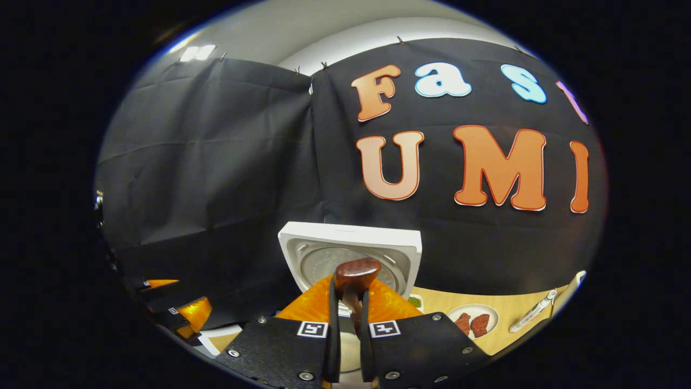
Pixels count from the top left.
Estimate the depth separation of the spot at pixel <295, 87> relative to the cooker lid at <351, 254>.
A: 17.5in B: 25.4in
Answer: B
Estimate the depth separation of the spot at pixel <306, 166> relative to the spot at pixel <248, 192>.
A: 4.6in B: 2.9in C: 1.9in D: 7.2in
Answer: D
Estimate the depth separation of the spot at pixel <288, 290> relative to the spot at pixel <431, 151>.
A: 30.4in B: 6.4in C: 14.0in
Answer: C
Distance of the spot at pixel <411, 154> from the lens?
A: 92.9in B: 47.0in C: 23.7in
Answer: C
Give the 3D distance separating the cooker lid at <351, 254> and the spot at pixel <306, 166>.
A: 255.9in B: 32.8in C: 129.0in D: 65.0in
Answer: B
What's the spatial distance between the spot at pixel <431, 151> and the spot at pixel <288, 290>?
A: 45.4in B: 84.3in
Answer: A
